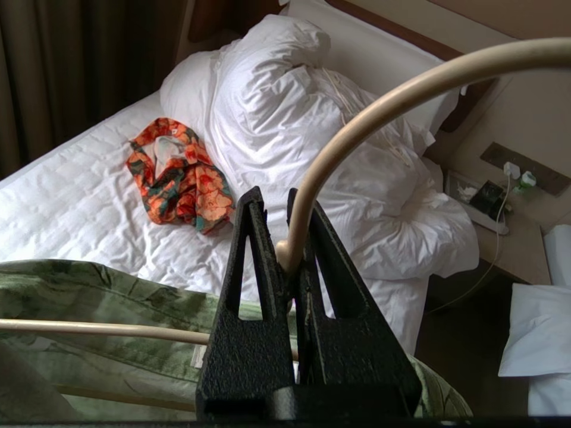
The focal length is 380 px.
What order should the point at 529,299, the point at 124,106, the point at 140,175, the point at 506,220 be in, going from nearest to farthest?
the point at 140,175
the point at 529,299
the point at 506,220
the point at 124,106

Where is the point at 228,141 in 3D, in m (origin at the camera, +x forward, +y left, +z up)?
(1.112, 0.171, 0.214)

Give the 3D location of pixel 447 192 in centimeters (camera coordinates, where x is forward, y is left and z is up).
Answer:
(173.2, -69.7, 9.5)

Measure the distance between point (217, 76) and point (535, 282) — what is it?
4.646 ft

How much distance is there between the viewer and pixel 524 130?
1.633 metres

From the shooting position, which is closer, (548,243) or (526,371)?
(526,371)

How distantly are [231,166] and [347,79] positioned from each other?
51.3 cm

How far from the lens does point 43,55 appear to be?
1.546 metres

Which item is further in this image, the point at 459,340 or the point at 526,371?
the point at 459,340

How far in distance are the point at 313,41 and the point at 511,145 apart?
1036 mm

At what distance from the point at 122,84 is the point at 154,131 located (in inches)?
41.61

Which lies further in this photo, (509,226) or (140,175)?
(509,226)

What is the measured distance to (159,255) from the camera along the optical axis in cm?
97.9

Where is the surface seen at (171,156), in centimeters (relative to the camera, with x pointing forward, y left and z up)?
(111.8, 34.4, 17.4)

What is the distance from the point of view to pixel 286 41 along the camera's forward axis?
1.099 m

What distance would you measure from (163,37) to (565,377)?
2199mm

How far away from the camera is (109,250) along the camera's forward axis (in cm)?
93.0

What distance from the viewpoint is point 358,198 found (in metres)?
1.063

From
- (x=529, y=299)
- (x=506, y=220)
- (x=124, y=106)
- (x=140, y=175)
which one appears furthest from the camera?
(x=124, y=106)

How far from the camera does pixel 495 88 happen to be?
1.559m

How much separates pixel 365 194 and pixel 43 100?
1.469 meters

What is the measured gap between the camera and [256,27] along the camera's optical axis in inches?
47.35

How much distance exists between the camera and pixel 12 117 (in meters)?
1.551
